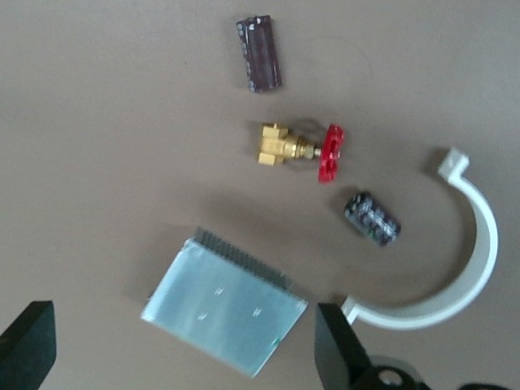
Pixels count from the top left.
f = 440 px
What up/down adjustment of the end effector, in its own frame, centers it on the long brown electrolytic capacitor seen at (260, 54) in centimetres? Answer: Up: 13.2 cm
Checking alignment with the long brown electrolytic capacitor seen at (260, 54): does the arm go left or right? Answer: Right
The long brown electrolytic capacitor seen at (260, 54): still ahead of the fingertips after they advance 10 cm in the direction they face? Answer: Yep
